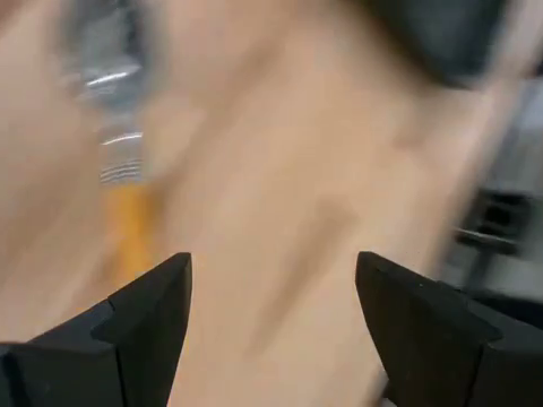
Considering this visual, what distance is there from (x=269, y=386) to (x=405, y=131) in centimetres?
21.3

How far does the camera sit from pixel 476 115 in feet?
1.159

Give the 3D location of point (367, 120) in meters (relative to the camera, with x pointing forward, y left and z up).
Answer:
(0.271, -0.068, 0.060)

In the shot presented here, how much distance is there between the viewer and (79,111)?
163 mm

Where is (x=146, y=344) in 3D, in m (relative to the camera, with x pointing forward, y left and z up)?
(0.068, 0.024, -0.027)

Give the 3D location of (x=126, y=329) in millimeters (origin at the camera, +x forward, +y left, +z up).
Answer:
(60, 25, -21)

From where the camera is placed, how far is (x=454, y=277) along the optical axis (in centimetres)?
30.3

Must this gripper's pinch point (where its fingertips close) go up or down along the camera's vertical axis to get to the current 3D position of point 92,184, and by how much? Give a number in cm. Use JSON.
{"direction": "up", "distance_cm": 2.9}

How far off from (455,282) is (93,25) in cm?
30.4

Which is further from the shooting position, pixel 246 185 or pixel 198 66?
pixel 246 185

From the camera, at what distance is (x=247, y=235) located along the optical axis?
0.218 metres

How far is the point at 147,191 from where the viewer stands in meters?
0.183

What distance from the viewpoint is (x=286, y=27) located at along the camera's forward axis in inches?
8.91

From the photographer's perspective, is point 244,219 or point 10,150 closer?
point 10,150

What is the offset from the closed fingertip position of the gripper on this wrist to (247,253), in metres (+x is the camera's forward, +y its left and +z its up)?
(0.109, 0.017, -0.010)

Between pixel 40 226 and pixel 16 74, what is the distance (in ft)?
0.218

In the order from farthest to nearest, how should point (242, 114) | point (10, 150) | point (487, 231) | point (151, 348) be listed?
point (487, 231)
point (242, 114)
point (10, 150)
point (151, 348)

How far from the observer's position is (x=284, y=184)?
0.232 meters

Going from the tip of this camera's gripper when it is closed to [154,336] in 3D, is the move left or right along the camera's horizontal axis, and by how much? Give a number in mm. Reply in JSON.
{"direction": "left", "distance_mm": 26}

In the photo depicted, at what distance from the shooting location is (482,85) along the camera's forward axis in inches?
13.93

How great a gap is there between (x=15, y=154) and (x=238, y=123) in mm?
112

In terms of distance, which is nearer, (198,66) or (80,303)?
(80,303)

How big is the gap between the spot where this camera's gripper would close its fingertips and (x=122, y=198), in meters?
0.101

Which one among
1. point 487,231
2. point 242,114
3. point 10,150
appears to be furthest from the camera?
point 487,231

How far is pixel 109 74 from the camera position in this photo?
0.169m

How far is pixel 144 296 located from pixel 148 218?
0.118 m

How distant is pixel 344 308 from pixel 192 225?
13.5 cm
